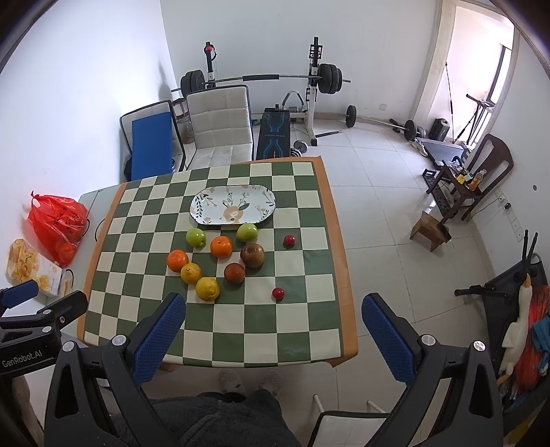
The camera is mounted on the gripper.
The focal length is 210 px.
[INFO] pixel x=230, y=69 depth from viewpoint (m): 1.656
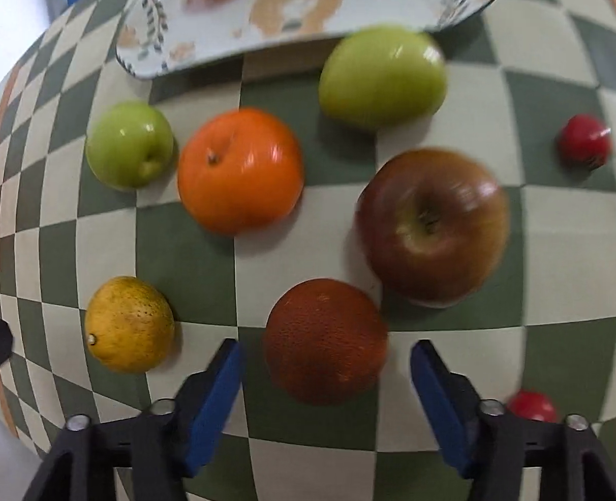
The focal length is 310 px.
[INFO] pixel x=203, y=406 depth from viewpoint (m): 0.077
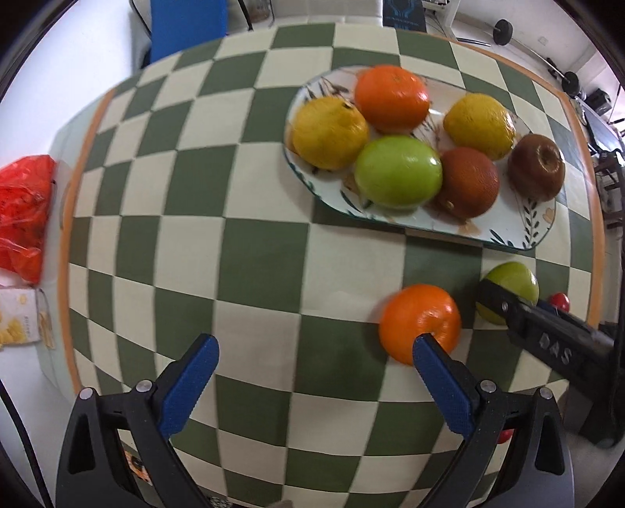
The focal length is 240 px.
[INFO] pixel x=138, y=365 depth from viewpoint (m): 0.209
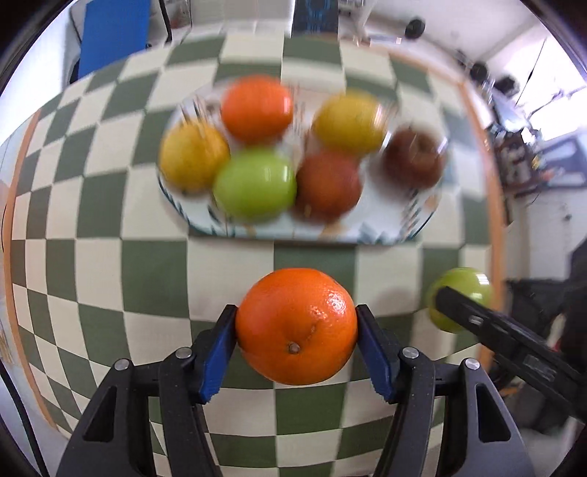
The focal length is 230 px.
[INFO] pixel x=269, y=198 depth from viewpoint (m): 0.146
